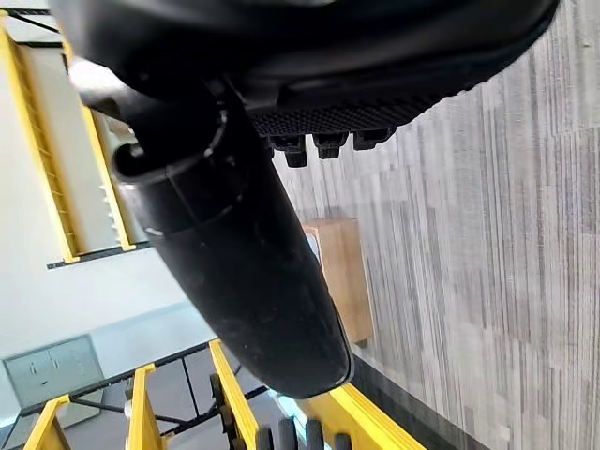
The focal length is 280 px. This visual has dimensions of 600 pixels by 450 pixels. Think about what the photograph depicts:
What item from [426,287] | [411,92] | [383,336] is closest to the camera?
[411,92]

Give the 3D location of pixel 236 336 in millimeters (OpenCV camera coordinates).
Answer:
(-17, 28, 77)

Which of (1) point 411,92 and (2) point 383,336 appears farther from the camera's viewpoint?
(2) point 383,336

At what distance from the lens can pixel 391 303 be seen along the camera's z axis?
983 mm

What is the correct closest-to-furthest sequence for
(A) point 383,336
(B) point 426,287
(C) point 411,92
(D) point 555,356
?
(C) point 411,92, (D) point 555,356, (B) point 426,287, (A) point 383,336

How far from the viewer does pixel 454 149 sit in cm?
66.4

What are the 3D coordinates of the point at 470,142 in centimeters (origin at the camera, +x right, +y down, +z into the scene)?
(37.8, -20.3, 62.8)

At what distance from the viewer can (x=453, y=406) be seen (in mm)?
827

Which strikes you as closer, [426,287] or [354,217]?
[426,287]

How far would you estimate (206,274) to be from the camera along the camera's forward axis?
2.59 inches

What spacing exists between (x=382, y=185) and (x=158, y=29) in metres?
0.91

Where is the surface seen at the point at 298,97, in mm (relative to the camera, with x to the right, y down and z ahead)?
(0, -31, 64)

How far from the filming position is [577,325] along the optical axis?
20.46 inches

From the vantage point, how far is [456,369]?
792 mm

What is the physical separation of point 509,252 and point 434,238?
18.5 cm

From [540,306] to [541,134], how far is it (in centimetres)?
33.5

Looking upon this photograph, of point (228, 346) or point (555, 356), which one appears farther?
point (555, 356)

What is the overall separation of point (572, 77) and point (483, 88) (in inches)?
5.89

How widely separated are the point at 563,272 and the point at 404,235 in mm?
383

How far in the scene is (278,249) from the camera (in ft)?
0.23

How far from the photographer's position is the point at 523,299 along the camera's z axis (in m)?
0.60

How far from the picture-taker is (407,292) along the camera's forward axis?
90.2cm

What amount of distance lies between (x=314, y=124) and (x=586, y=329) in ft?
2.31
